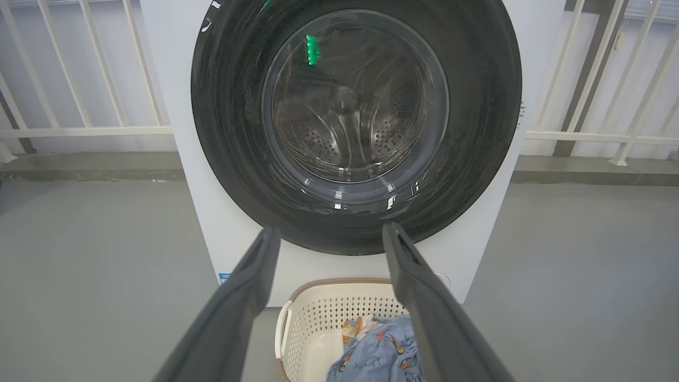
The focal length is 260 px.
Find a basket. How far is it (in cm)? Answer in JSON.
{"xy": [318, 312], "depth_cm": 56.6}
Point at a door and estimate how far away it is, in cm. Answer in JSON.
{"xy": [355, 106], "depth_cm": 44.9}
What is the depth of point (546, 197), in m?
1.17
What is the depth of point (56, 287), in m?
0.67
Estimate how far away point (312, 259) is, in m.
0.55
